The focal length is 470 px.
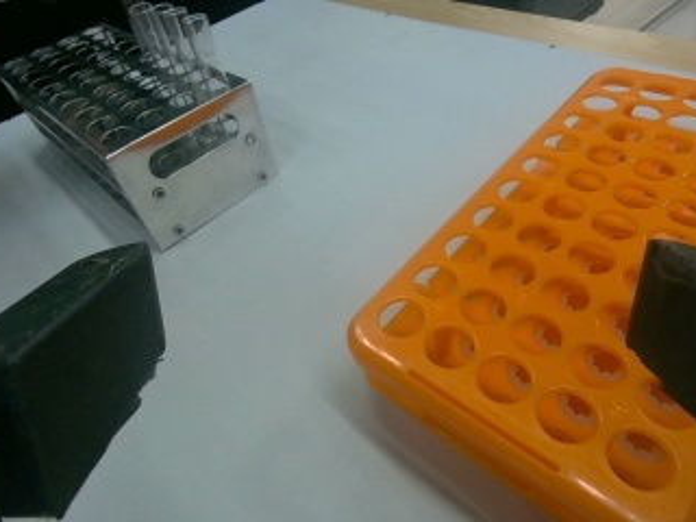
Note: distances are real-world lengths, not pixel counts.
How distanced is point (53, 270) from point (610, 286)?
0.333 meters

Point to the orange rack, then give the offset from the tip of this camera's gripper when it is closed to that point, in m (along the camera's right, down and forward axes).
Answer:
[605,242], offset (0.094, -0.014, 0.079)

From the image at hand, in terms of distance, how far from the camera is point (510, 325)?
0.174 metres

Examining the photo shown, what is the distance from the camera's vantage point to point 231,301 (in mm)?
275

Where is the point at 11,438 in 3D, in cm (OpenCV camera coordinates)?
(-3.9, 2.1, 5.6)

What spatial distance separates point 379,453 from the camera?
0.655ft

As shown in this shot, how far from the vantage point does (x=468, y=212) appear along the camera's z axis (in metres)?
0.219

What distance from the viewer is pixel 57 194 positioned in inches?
15.33

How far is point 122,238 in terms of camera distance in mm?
334

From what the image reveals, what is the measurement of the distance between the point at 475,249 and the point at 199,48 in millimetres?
212

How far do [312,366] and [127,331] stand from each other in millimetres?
165

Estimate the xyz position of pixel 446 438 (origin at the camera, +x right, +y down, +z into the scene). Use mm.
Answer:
(39, 70, 186)

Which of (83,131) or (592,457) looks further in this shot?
(83,131)

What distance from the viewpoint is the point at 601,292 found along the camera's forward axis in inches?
6.94

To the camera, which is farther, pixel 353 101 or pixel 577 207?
pixel 353 101

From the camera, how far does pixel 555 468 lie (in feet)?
0.456

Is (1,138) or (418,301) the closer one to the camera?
(418,301)

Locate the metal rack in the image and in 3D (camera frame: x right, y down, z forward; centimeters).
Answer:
(170, 142), at (-10.6, -7.1, 28.6)

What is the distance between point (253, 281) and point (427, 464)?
0.475 ft
